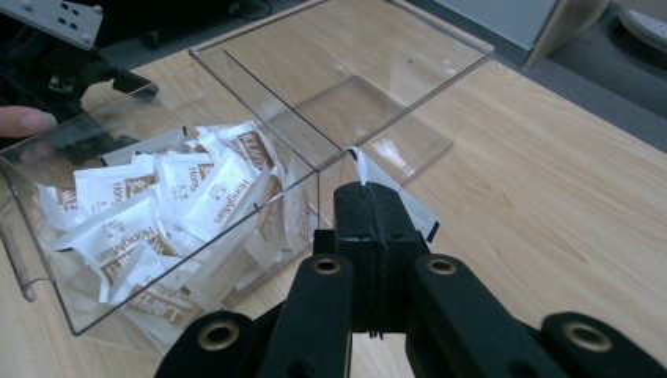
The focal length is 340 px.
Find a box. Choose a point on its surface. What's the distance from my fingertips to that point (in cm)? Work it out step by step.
Where the fingertips would meet: pixel (360, 208), depth ≈ 11.2 cm
Box: pixel (337, 74), depth ≈ 41.0 cm
Ahead = object depth - fingertip depth = 41.0 - 11.2 = 29.8 cm
Right of the fingertips ≈ -0.3 cm
Down from the fingertips ≈ -14.3 cm
Total distance = √(ahead² + right² + down²) = √(29.8² + (-0.3)² + (-14.3)²) = 33.1 cm
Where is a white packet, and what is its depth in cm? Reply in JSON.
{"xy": [109, 185], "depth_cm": 23.9}
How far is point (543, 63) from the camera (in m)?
1.462
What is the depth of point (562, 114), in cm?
39.2
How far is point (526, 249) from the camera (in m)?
0.292
